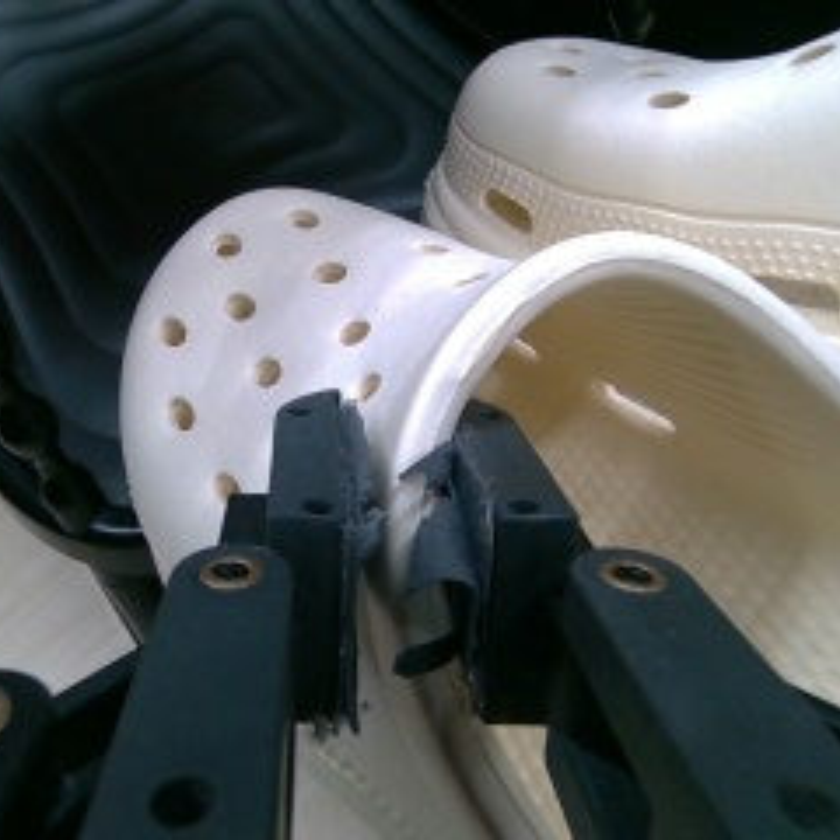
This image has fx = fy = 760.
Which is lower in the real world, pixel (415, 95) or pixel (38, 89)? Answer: Of pixel (415, 95) and pixel (38, 89), pixel (415, 95) is lower.
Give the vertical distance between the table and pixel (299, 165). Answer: Pixel (299, 165) is 5 inches above the table.
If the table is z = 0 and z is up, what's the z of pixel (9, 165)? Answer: Measured up from the table, pixel (9, 165) is at 6 inches.
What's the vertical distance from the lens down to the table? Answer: The camera is 11 inches above the table.
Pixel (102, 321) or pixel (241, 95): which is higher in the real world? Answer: The one that's higher is pixel (241, 95).
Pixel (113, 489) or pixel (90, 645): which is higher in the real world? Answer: The one that's higher is pixel (113, 489).
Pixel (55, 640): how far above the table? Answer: Relative to the table, the height of pixel (55, 640) is 0 inches.
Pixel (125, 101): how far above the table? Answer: Relative to the table, the height of pixel (125, 101) is 6 inches.
